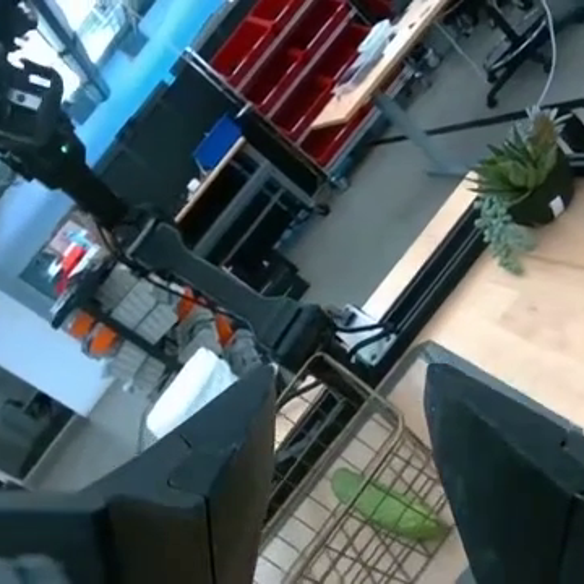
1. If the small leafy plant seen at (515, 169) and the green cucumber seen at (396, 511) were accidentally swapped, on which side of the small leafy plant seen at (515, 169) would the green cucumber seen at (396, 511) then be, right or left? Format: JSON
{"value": "right"}
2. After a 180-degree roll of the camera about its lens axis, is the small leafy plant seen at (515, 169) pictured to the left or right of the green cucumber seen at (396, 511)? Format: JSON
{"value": "left"}
